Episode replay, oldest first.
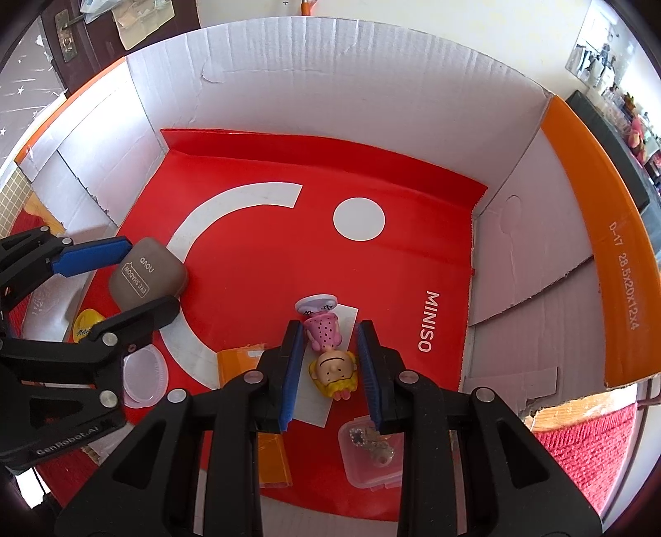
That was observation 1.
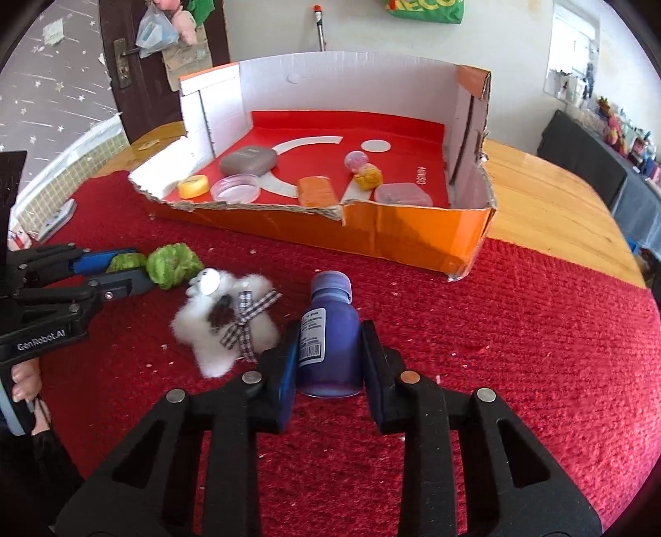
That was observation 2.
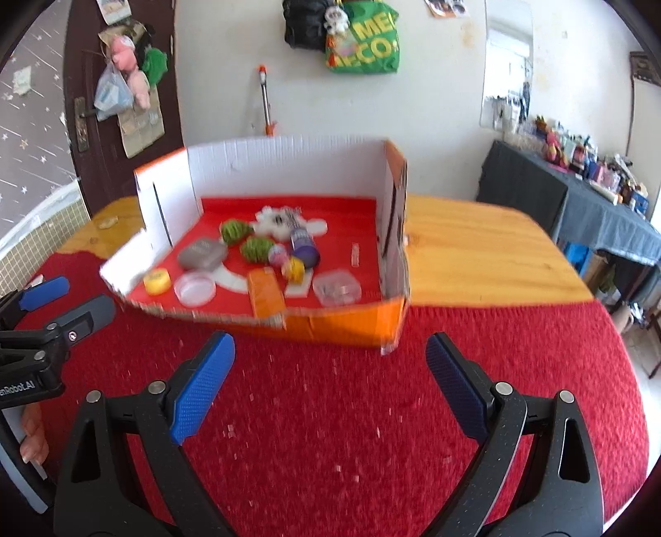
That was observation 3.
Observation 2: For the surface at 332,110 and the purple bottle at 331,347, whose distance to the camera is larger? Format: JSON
{"result": "surface at 332,110"}
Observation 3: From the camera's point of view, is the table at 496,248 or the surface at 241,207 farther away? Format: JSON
{"result": "surface at 241,207"}
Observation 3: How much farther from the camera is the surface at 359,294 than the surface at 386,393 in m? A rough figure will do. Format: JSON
{"result_m": 0.06}
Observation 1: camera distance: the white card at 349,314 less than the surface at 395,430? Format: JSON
{"result": false}
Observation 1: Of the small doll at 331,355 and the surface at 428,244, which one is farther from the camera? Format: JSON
{"result": "surface at 428,244"}
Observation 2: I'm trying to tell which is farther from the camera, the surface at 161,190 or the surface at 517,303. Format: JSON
{"result": "surface at 161,190"}
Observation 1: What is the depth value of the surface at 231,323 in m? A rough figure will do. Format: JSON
{"result_m": 0.14}
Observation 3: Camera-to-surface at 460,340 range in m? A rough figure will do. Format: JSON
{"result_m": 0.19}
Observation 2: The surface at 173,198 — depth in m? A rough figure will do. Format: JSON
{"result_m": 0.20}
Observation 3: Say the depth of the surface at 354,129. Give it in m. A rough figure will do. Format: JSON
{"result_m": 0.91}
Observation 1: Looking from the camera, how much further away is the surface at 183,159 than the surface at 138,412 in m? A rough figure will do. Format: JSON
{"result_m": 0.06}
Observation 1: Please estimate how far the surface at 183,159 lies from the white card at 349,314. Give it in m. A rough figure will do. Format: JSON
{"result_m": 0.19}
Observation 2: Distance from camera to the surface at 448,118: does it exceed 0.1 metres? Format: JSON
{"result": true}
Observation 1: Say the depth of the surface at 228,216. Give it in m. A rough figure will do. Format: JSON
{"result_m": 0.16}
